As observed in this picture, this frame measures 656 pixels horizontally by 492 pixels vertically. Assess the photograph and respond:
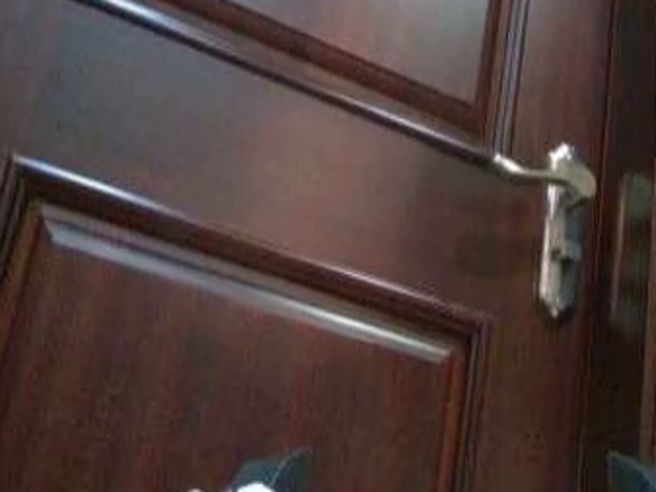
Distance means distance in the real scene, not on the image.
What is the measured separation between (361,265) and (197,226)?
6.13 inches

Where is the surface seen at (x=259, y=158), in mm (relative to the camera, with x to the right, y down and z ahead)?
(-62, -64, 628)

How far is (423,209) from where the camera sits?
25.55 inches

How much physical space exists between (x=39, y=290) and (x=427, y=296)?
1.139 ft

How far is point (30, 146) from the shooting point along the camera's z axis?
59.5 centimetres

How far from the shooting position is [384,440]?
603 mm

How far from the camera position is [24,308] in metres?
0.572

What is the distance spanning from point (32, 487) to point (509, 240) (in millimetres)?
471

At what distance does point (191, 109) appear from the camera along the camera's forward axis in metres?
0.626

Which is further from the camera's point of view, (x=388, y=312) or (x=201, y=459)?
(x=388, y=312)

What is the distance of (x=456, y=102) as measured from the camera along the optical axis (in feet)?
2.224

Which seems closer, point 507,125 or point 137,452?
point 137,452

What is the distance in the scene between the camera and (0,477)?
1.797ft

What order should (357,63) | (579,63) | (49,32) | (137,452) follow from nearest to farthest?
1. (137,452)
2. (49,32)
3. (357,63)
4. (579,63)

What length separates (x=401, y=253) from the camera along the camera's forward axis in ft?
2.090

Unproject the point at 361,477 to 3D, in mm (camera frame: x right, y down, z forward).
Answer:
(33, 164, 594)

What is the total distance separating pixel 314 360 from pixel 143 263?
166 mm

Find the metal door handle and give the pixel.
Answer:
(557, 201)
